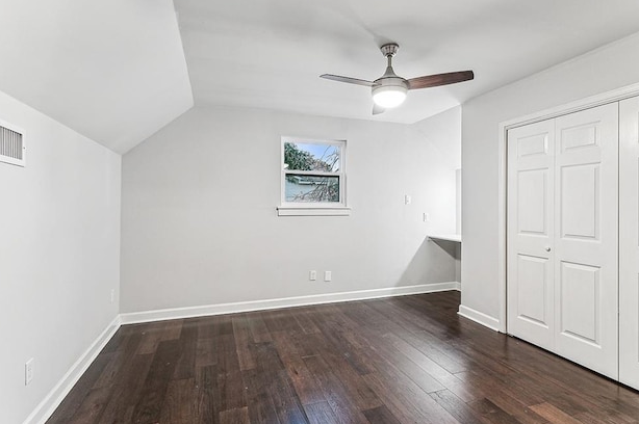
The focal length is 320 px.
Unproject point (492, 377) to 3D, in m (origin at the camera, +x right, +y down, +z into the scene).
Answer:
(1.28, 1.22, 2.36)

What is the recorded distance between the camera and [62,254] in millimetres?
2205

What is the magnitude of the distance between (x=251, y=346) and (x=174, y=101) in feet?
8.04

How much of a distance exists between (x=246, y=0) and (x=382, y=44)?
986 mm

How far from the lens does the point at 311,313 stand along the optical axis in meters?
3.82

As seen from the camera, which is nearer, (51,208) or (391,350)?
(51,208)

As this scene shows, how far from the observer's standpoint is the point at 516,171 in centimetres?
306

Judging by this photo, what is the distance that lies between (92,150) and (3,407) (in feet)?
6.18

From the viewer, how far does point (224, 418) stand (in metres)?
1.95

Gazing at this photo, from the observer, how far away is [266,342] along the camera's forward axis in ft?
9.94

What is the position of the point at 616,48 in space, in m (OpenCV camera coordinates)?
(2.13, -1.18, 2.27)

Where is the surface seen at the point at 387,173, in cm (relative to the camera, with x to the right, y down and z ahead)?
(97, -55, 452)

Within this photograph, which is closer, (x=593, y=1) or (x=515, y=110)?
(x=593, y=1)

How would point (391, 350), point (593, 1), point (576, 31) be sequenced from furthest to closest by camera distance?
point (391, 350) > point (576, 31) > point (593, 1)

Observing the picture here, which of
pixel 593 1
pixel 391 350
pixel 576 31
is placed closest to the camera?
pixel 593 1

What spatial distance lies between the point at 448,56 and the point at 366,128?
1.94 meters

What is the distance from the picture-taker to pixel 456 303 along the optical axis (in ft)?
13.7

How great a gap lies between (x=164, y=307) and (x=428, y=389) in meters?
2.87

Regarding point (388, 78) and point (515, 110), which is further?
point (515, 110)

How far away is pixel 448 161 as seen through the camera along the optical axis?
4848 millimetres

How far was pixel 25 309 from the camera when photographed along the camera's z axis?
177 centimetres

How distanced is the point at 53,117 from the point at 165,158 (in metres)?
1.59

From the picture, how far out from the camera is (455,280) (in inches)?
193
